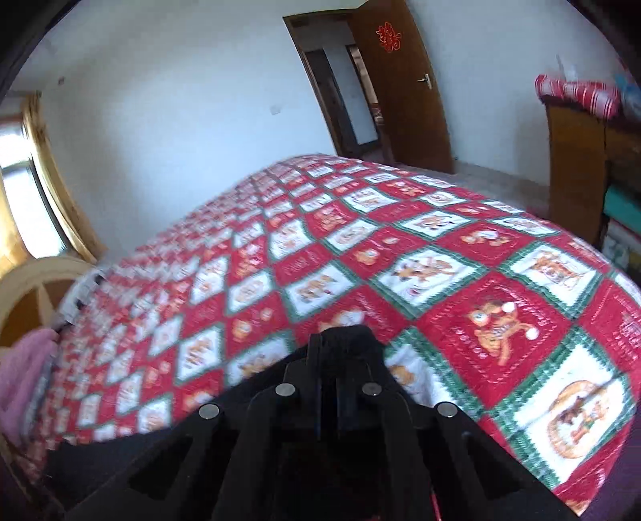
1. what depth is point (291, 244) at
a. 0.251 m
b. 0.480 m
b
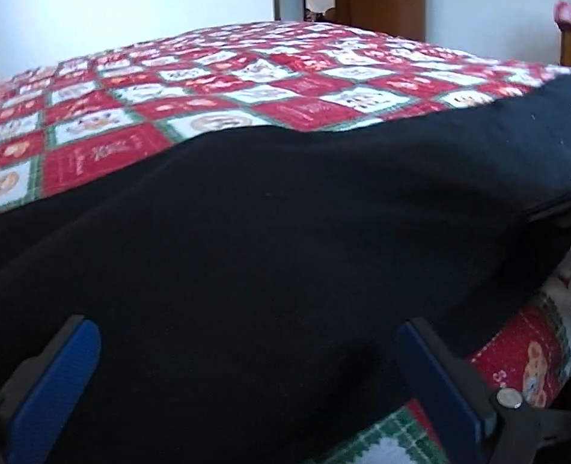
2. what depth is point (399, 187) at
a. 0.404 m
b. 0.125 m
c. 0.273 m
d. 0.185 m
d
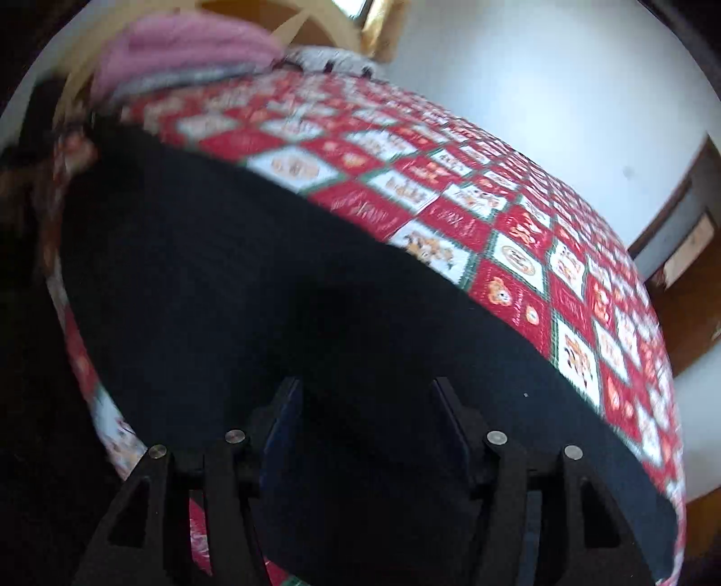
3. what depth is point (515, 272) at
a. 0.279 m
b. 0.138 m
a
